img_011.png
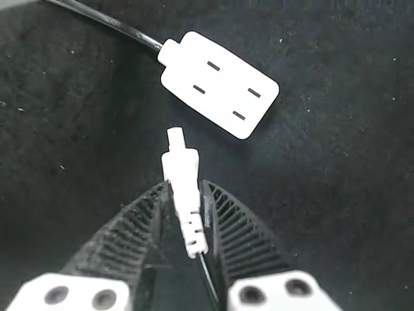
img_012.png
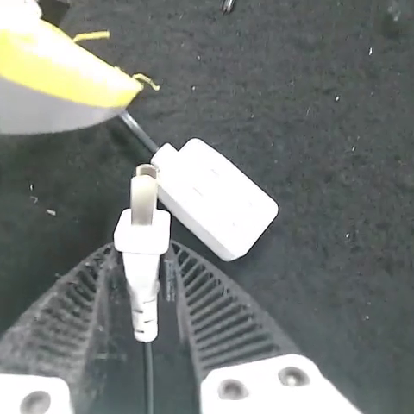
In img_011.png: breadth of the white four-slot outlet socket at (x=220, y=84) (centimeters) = 3.0
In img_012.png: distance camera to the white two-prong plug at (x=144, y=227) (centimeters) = 11.4
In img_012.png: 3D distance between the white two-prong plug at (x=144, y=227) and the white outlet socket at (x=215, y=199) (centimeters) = 5.1
